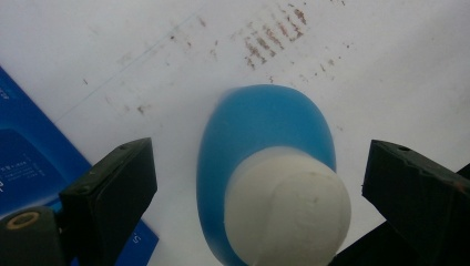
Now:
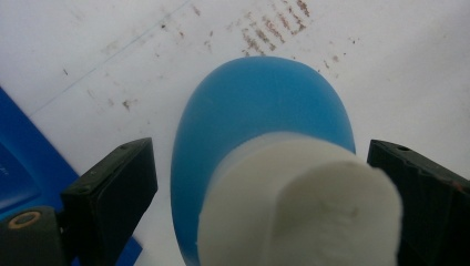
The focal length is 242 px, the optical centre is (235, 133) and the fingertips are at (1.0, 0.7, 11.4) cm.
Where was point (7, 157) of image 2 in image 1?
[41, 161]
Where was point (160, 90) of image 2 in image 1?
[171, 96]
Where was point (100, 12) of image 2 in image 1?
[115, 27]
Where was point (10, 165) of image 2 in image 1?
[44, 167]
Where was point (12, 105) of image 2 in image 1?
[39, 113]
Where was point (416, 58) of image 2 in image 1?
[406, 59]
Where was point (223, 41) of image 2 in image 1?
[227, 49]
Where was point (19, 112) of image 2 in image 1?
[45, 119]
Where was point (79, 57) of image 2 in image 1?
[97, 67]
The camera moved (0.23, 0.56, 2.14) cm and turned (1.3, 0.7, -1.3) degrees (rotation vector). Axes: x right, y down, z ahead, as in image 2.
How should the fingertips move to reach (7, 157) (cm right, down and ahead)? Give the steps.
Same point in image 1: (41, 161)
Lens distortion: small
Corrected for the turn = (41, 161) rotated by (-1.3, -0.7, 1.3) degrees = (35, 162)
Parallax in x = 35 − 7 = 28 px
Pixels from centre = 35 − 235 = -200 px
Depth = (focal length × move right − pixels from centre × move ahead) ÷ parallax = (242 × 0.23 − (-200) × 2.14) ÷ 28 = (55.66 − (-428)) ÷ 28 = 483.66 ÷ 28 = 17.3 cm
Right of the camera ≈ -16.5 cm
Down from the camera ≈ 1.8 cm
From the fingertips = (right, down, depth) − fingertips = (-16.5, 1.8, 17.3) − (1.0, 0.7, 11.4) = (-17.5, 1.1, 5.9) cm
Would the fingertips close on that exact spot? no
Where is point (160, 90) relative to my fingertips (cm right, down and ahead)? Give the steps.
Same point in image 1: (171, 96)
Lens distortion: small
Corrected for the turn = (171, 96) rotated by (-1.3, -0.7, 1.3) degrees = (169, 100)
Parallax in y = 100 − 90 = 10 px
Pixels from centre = 100 − 133 = -33 px
Depth = (focal length × move down − pixels from centre × move ahead) ÷ parallax = (242 × 0.56 − (-33) × 2.14) ÷ 10 = (135.52 − (-70.62)) ÷ 10 = 206.14 ÷ 10 = 20.6 cm
Right of the camera = (x − centre x) × depth ÷ focal length = (160 − 235) × 20.6 ÷ 242 = -6.4 cm
Down from the camera = (y − centre y) × depth ÷ focal length = (90 − 133) × 20.6 ÷ 242 = -3.7 cm
From the fingertips = (right, down, depth) − fingertips = (-6.4, -3.7, 20.6) − (1.0, 0.7, 11.4) = (-7.4, -4.4, 9.2) cm
Would the fingertips close on that exact spot? no
